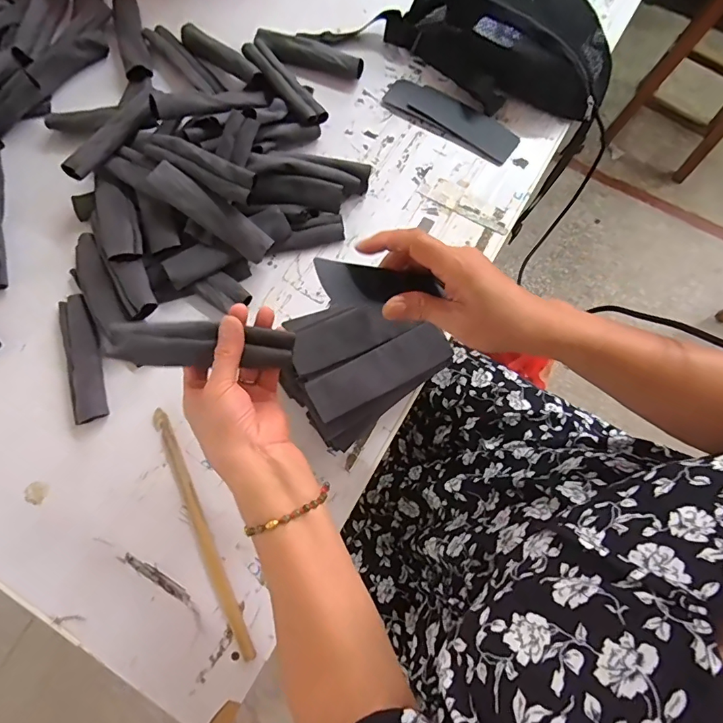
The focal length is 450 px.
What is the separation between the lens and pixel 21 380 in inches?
20.38

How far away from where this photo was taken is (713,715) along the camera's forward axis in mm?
175

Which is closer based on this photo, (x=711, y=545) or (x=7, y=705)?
(x=711, y=545)

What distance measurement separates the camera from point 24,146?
59.3 cm

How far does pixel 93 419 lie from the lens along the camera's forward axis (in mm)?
503

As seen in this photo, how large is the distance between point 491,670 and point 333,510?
252 millimetres

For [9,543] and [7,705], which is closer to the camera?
[9,543]

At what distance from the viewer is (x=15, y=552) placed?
0.473 metres

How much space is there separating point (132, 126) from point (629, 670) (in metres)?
0.671

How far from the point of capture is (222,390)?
343mm

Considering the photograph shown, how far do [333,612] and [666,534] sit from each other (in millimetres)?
218

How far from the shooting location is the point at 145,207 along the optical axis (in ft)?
1.760

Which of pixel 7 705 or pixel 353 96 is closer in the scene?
pixel 353 96

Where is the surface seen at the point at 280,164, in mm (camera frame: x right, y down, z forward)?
(-93, -226, 523)

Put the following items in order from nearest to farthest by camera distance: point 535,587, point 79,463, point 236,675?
point 535,587 → point 236,675 → point 79,463

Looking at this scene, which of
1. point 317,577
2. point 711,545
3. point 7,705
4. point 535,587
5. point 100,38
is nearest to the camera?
point 711,545

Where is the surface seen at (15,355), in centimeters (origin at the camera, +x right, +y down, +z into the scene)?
(-40.2, -0.7, 52.7)

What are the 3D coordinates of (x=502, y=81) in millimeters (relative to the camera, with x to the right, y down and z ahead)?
(184, -365, 593)

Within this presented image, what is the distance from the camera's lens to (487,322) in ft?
1.092

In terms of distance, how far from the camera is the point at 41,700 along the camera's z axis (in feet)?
3.772

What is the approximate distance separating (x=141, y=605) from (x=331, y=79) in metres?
0.675

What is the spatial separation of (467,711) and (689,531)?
0.158 meters

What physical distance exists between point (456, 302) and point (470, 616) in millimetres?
212
